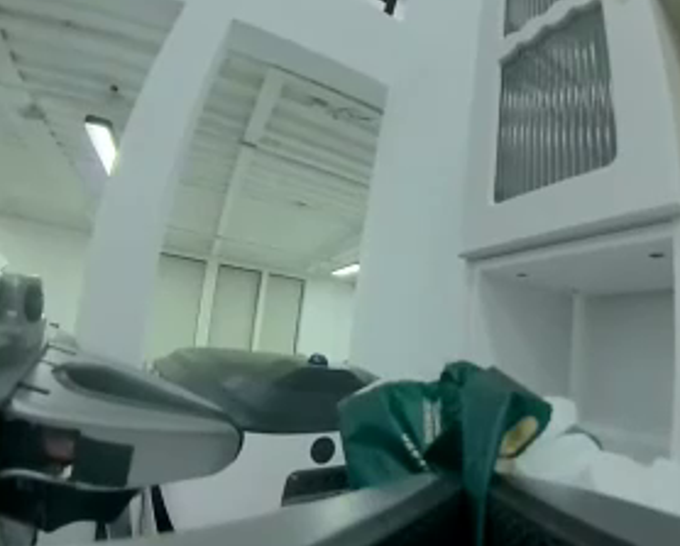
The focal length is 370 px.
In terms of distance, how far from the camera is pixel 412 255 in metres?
1.114

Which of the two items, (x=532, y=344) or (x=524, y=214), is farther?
(x=532, y=344)

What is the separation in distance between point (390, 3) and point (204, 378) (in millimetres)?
2295

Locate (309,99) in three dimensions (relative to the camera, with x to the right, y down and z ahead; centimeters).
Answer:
(-23.0, -107.8, 228.6)

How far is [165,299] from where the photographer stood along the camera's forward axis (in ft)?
18.554

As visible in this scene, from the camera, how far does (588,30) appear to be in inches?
12.97

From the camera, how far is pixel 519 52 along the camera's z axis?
44.5 cm

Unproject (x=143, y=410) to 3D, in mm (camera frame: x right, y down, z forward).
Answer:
(-88, 57, 157)

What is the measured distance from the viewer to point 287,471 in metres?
0.668

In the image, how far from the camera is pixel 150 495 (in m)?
0.743

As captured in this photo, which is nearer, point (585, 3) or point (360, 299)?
point (585, 3)

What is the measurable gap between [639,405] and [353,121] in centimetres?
237.6

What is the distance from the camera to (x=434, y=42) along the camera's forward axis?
127.1cm

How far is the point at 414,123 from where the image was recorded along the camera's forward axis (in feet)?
4.216

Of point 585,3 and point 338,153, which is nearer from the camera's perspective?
point 585,3

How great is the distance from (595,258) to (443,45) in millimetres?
1184

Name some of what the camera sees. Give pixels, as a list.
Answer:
- green wrapper [439,422]

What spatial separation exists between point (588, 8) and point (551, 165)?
0.720 ft
